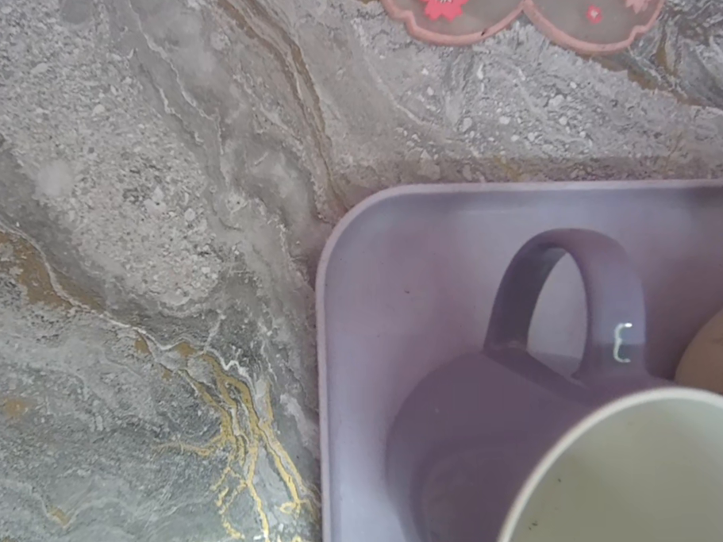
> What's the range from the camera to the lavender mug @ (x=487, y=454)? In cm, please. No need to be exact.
Somewhere near 14cm.
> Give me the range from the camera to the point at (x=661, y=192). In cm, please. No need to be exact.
23cm.
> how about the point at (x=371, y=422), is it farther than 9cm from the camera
Yes.
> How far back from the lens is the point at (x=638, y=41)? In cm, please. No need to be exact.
Looks like 23cm.
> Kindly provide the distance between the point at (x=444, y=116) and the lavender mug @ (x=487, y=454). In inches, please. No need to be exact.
About 5in, straight-line.
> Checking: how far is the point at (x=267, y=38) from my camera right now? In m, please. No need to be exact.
Its depth is about 0.19m.
